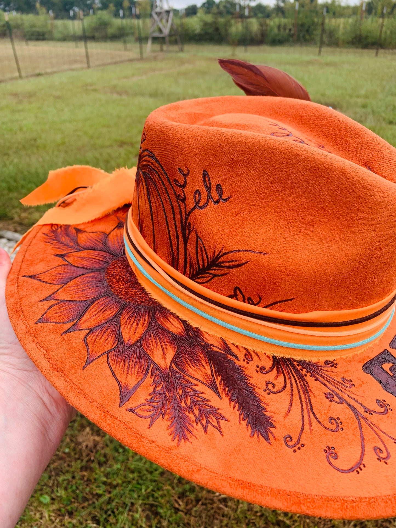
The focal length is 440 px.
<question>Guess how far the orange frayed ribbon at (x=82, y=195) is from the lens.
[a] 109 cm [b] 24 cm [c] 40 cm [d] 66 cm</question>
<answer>[c]</answer>
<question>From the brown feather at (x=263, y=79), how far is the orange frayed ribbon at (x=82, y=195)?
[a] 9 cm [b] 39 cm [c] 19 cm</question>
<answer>[c]</answer>
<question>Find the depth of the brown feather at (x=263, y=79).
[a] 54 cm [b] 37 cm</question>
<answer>[b]</answer>
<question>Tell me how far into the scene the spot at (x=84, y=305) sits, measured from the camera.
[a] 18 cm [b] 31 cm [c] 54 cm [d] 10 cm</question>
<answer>[b]</answer>
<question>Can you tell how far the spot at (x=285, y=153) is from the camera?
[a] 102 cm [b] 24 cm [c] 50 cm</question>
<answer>[b]</answer>
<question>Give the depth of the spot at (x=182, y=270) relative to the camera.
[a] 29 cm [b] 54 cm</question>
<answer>[a]</answer>
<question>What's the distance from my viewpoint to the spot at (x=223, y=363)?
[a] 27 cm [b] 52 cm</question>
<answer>[a]</answer>
